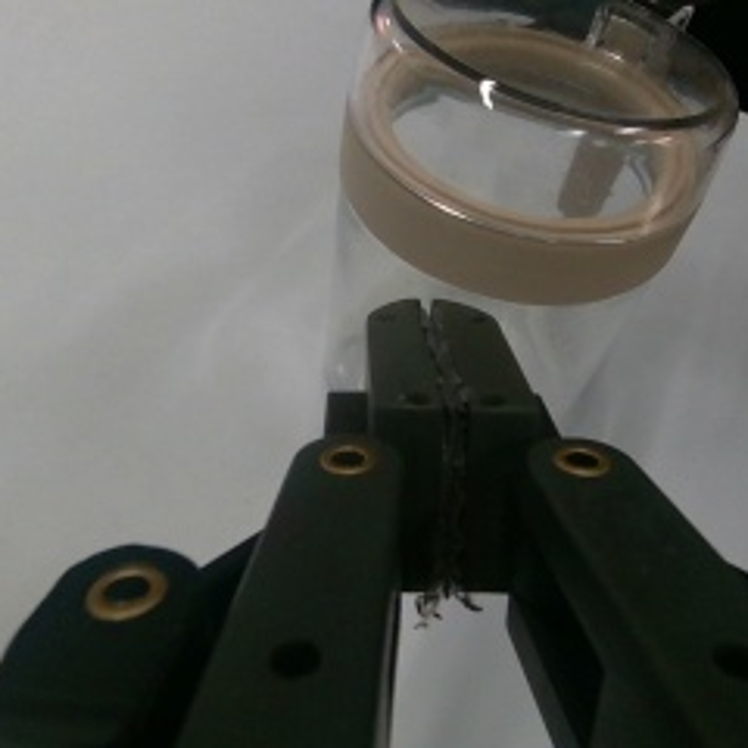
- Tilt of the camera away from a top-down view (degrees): 36
